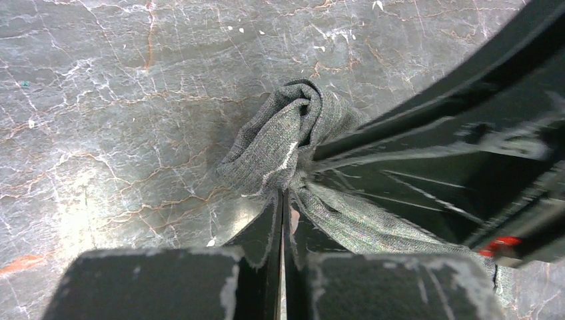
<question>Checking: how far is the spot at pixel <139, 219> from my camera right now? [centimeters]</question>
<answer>15.4 cm from the camera.</answer>
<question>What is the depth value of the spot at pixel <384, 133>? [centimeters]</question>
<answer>I'd say 13.0 cm.</answer>
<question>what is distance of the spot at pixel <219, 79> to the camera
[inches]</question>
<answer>Maybe 6.9 in.</answer>
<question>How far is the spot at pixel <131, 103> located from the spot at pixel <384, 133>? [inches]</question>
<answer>approx 5.1 in</answer>
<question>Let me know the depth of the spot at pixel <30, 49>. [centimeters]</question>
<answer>Around 13.5 cm.</answer>
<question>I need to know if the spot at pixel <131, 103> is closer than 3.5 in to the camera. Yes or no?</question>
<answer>No</answer>
